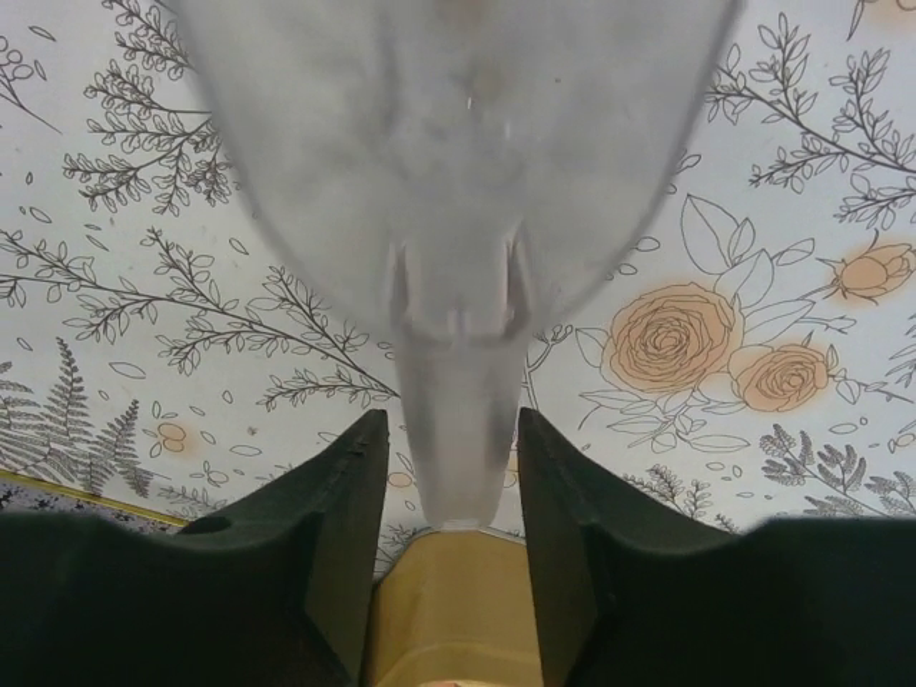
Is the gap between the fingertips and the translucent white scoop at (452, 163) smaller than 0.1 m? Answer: Yes
